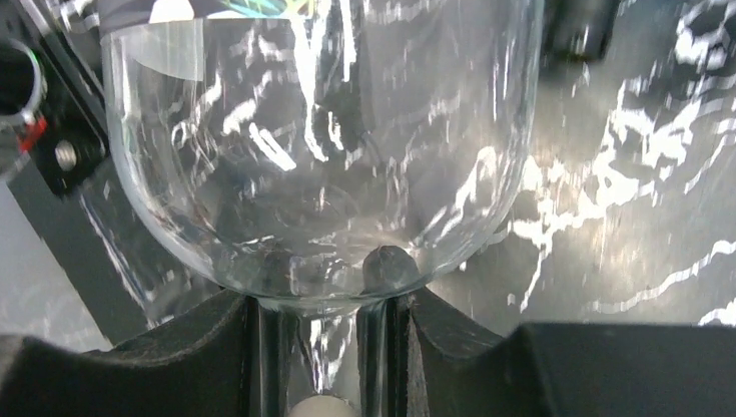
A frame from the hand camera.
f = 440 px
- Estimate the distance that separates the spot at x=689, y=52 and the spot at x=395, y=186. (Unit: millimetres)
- 251 millimetres
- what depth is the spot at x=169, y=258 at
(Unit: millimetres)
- 335 millimetres
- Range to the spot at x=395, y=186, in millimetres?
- 73 millimetres
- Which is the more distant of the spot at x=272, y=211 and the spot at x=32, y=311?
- the spot at x=32, y=311
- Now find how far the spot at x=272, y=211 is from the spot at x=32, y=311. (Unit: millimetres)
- 423 millimetres
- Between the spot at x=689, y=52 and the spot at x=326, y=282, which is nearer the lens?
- the spot at x=326, y=282
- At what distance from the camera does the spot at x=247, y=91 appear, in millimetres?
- 68 millimetres
